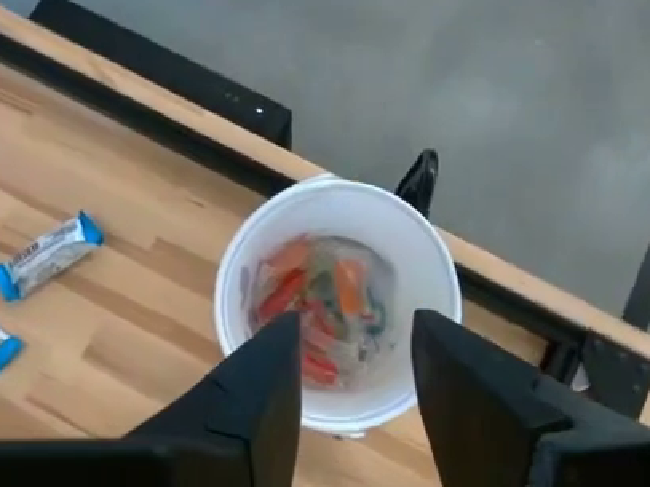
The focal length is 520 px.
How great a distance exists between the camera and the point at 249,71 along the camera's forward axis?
1377 millimetres

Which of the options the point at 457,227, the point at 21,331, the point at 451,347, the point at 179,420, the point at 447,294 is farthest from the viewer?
the point at 457,227

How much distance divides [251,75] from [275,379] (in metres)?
1.40

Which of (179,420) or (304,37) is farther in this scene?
(304,37)

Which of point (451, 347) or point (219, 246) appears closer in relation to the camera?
point (451, 347)

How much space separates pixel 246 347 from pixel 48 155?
420mm

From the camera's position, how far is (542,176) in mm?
1372

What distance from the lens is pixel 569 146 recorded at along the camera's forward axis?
1391 mm

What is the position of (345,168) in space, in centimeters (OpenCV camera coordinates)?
(5.3, -19.5, 134.7)

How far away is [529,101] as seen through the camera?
140.6 cm

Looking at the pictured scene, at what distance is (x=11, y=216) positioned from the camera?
42.1 cm

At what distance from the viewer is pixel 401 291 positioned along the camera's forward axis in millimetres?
345

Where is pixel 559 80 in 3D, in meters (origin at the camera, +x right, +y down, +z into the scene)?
(0.642, -0.446, 1.422)

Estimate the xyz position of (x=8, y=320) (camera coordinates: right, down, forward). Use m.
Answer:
(-0.253, 0.061, 0.407)

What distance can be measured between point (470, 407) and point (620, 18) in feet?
5.71

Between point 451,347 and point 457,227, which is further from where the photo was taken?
point 457,227

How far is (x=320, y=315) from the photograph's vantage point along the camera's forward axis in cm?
38.5

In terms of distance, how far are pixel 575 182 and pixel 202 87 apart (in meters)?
1.02

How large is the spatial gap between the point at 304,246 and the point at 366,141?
1.01 metres

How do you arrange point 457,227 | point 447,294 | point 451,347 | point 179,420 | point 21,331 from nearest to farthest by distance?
point 179,420 → point 451,347 → point 447,294 → point 21,331 → point 457,227

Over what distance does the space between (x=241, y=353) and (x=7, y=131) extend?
1.472 ft

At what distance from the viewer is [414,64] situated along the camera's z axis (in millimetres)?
1406

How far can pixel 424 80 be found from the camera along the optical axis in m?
1.40
